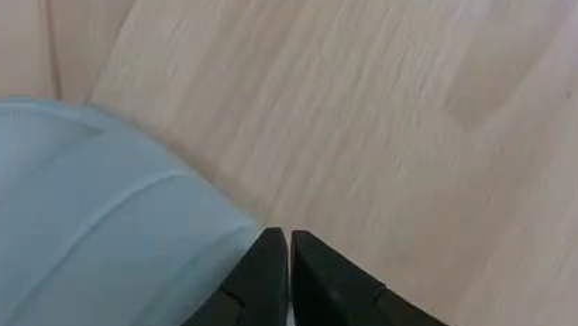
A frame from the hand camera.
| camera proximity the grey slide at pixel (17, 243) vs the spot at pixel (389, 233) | grey slide at pixel (17, 243) |
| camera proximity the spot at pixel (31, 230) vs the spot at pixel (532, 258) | spot at pixel (31, 230) |
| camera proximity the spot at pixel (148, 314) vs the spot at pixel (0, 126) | spot at pixel (148, 314) |
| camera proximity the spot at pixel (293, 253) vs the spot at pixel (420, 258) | spot at pixel (293, 253) |
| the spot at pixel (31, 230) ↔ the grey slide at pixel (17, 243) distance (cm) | 0.5 |
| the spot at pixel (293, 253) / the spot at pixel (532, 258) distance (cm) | 9.8 |
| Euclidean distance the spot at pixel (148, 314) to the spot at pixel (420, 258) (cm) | 8.9 |
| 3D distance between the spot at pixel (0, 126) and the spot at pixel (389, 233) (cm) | 12.4 |
